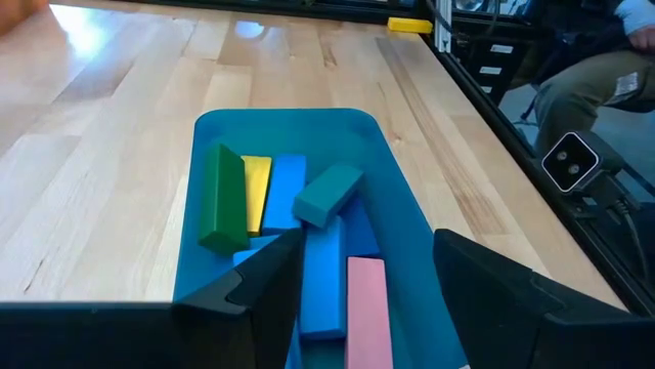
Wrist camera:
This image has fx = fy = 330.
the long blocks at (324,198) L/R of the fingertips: Left
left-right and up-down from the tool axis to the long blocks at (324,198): 0.014 m left; 0.023 m down
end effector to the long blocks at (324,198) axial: 0.101 m
